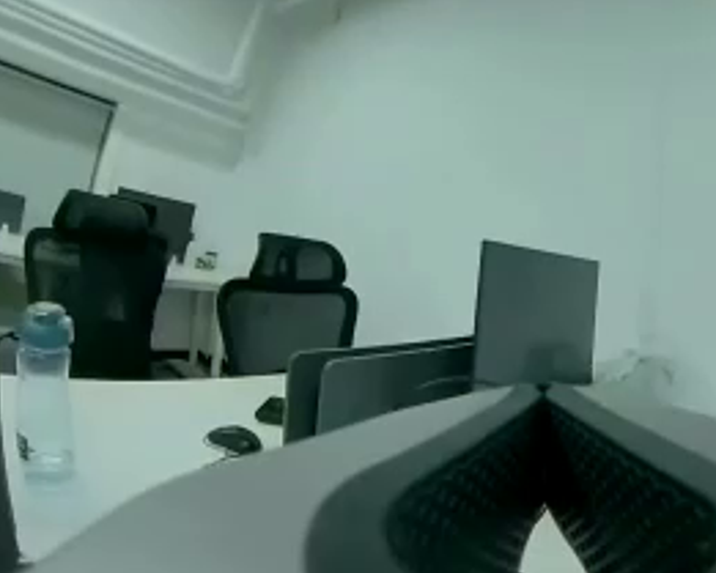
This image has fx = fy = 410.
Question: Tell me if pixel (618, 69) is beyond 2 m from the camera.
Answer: No.

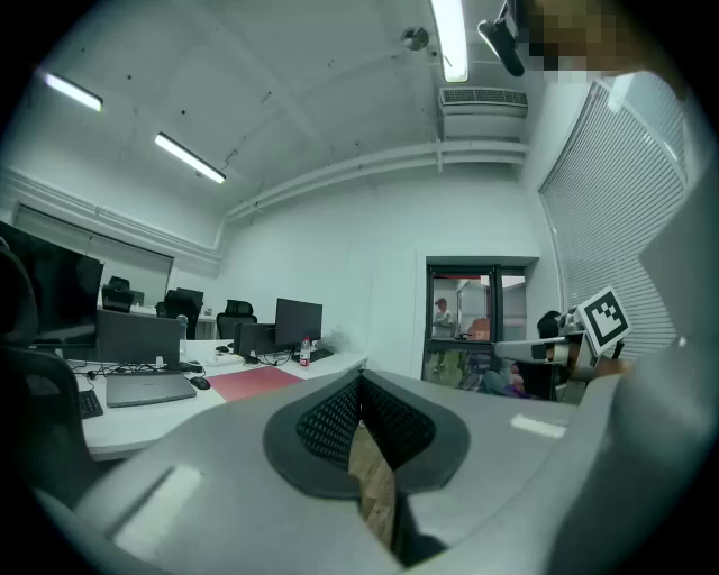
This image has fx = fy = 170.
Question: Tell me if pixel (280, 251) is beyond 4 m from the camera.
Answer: No.

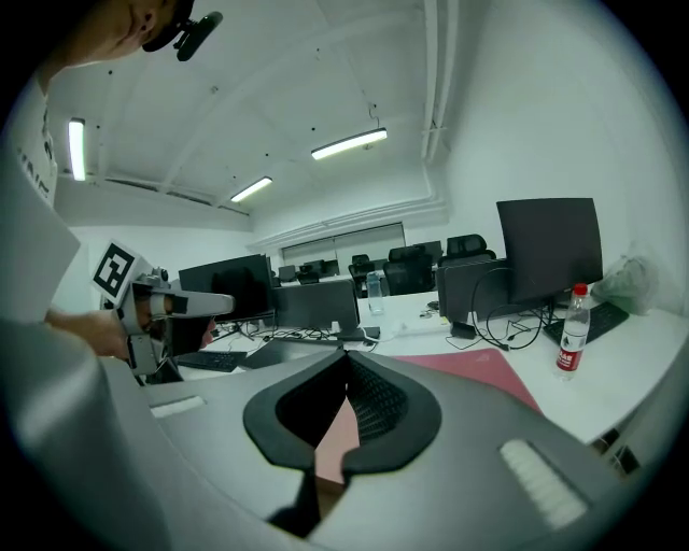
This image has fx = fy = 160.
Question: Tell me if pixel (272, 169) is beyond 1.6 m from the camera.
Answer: Yes.

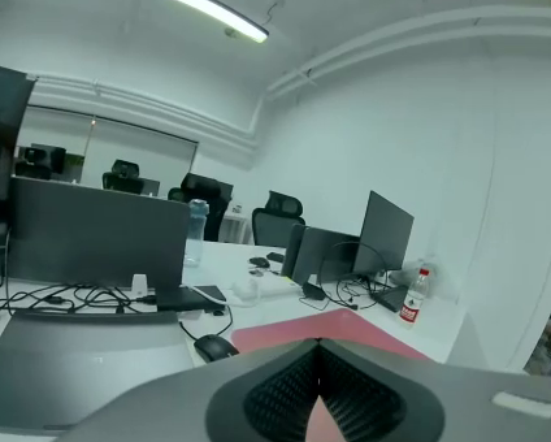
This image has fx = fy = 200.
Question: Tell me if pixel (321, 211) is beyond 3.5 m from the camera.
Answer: No.

